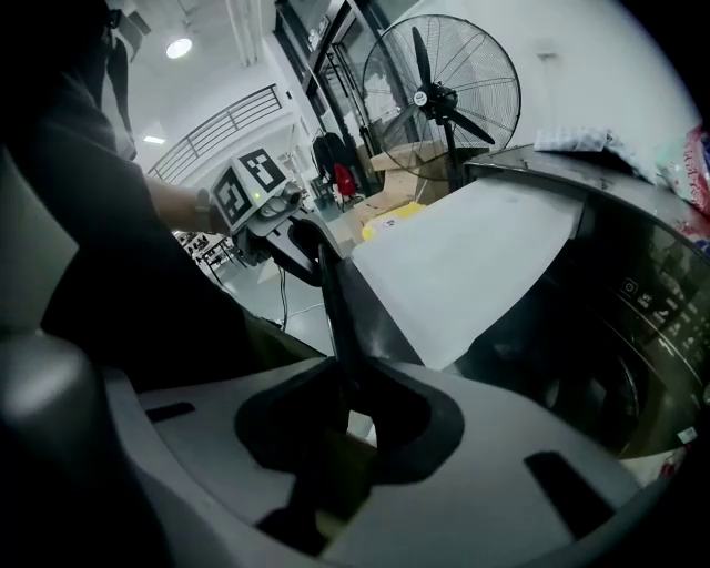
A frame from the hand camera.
1. Point (x=307, y=130) and point (x=256, y=151): distance? [m] Reply in plain English.
Around 3.93 metres.
2. Guess how far point (x=307, y=130) is from the lens. [m] Reply in plain English.
About 2.69 metres from the camera.
3. What's the straight distance from point (x=237, y=205) over to point (x=412, y=185)? [m] Reply in plain English.
I'd say 1.28 metres.
4. the depth at point (x=256, y=151)? [m] Reply in plain English.
Around 0.15 metres.
5. depth from camera for point (x=237, y=205)
[m] Reply in plain English.
Somewhere near 0.15 metres.
